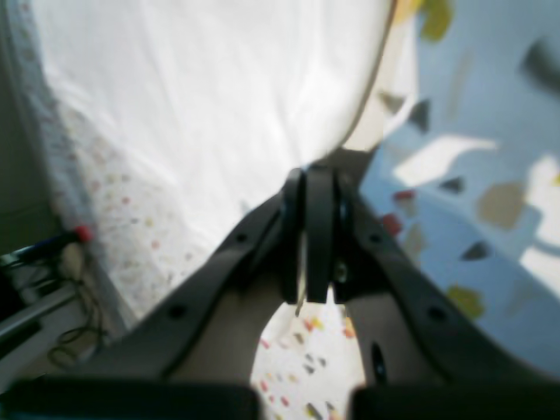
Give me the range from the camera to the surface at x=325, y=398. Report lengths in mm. 189 mm
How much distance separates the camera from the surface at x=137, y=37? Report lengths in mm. 184 mm
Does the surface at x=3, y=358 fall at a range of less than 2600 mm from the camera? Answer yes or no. yes
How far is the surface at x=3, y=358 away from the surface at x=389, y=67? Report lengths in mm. 1520 mm
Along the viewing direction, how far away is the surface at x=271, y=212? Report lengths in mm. 99 mm
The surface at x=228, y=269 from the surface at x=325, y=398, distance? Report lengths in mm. 156 mm
